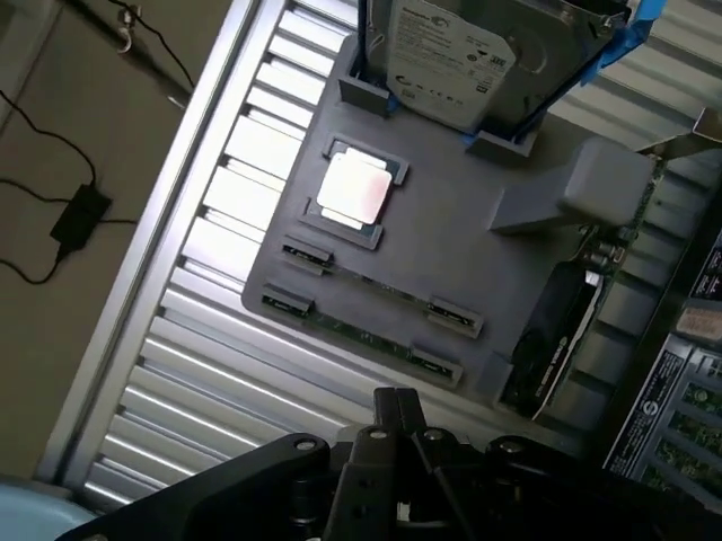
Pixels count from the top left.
How far away does the square processor chip at (355, 189) sit from the point where this was shot?
29.9 cm

Pick the nearer of the ram at (363, 335) and the surface at (605, 20).
The surface at (605, 20)

Q: distance between the square processor chip at (355, 189) and the grey holder plate at (451, 241)?
7.6 cm

What's the distance to the grey holder plate at (451, 241) from the camera position?
31.2 cm

What's the distance to the surface at (721, 143) from the camera position?
19.1 cm

